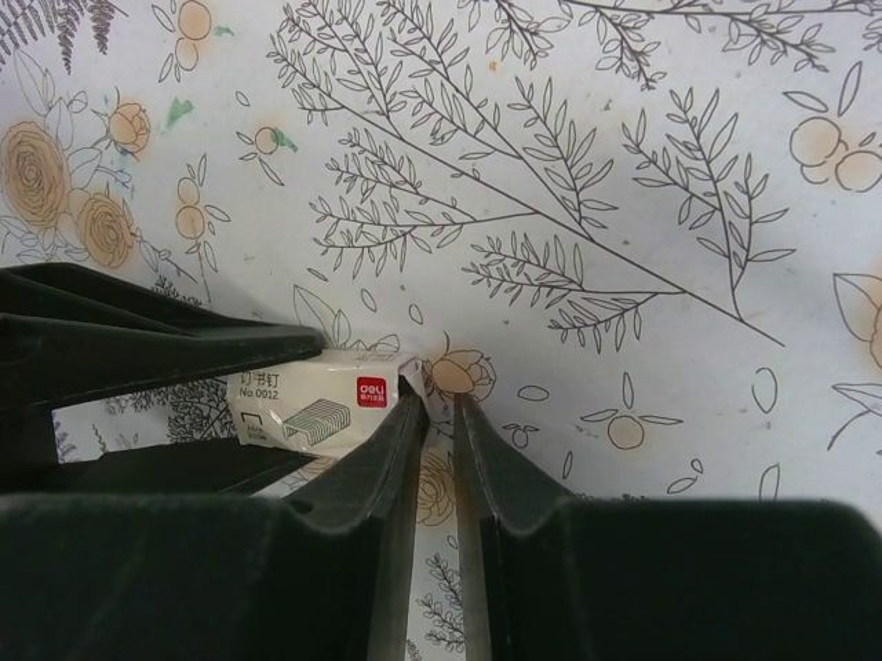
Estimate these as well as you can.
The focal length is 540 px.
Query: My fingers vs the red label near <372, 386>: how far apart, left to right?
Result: left 0.017 meters
